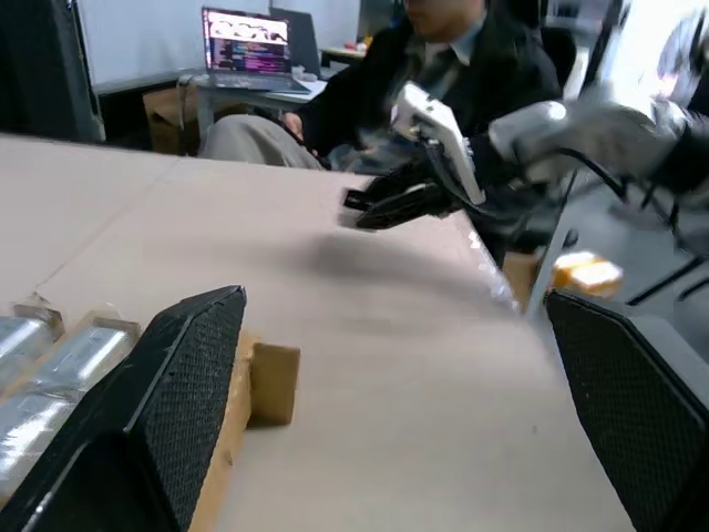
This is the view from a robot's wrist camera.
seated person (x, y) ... (444, 78)
